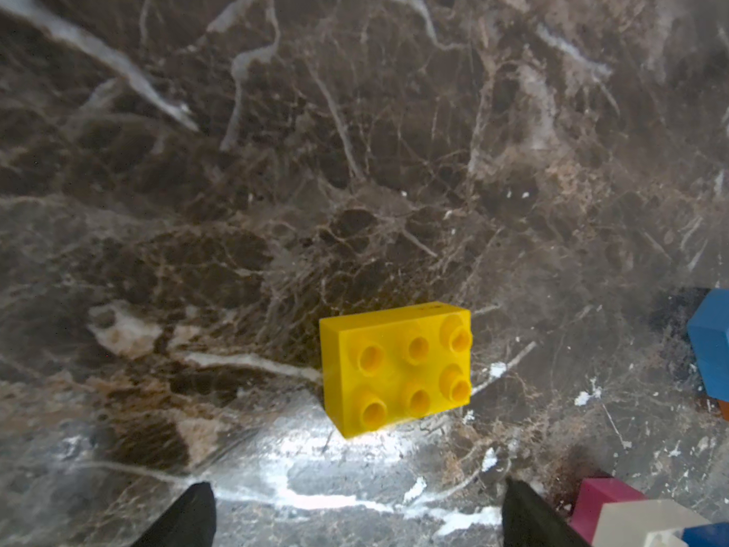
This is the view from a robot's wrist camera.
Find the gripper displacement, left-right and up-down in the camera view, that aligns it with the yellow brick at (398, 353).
13 millimetres right and 26 millimetres up.
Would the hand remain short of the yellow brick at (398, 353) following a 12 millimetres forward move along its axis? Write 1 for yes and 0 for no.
1
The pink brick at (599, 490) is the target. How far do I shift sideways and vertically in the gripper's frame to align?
126 millimetres right and 76 millimetres down.
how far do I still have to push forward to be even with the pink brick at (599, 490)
60 millimetres.
